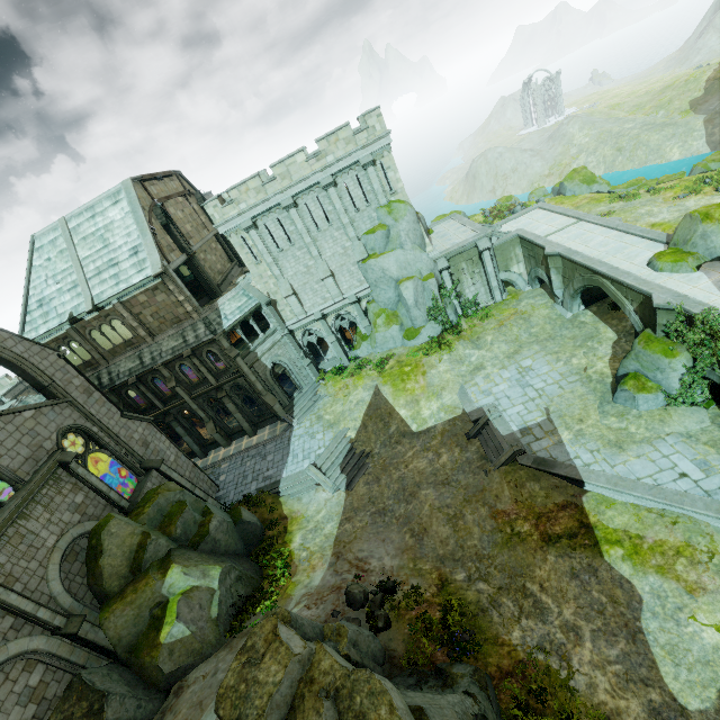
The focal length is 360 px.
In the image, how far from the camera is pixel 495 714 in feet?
39.0

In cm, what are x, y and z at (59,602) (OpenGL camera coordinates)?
(-1267, -1021, -1516)

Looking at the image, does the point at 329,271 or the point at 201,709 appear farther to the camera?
the point at 329,271

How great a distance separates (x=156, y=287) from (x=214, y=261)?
8227 millimetres

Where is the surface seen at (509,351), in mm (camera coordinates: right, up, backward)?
(10643, 602, -25703)

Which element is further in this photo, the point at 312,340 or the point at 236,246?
the point at 312,340

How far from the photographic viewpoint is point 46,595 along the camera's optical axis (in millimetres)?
14961

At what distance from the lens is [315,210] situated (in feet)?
87.7

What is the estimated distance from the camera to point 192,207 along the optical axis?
34250 millimetres

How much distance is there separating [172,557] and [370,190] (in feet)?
83.8

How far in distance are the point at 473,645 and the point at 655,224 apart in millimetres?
33996

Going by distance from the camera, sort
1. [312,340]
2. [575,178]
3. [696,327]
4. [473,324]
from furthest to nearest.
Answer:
1. [575,178]
2. [312,340]
3. [473,324]
4. [696,327]

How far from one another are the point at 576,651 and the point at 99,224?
118 ft

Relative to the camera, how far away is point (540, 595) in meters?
15.2

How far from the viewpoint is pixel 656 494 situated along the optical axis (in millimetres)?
14867

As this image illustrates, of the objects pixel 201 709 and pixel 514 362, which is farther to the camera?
pixel 514 362

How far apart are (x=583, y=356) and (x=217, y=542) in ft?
78.6

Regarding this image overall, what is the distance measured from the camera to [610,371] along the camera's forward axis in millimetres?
20484

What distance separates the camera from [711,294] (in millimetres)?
15578

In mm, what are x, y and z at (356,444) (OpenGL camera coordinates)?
(-279, -6020, -25516)

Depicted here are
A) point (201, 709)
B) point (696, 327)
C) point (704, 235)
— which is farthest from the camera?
point (704, 235)

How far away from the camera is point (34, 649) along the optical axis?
544 inches

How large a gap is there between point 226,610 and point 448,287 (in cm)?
2572
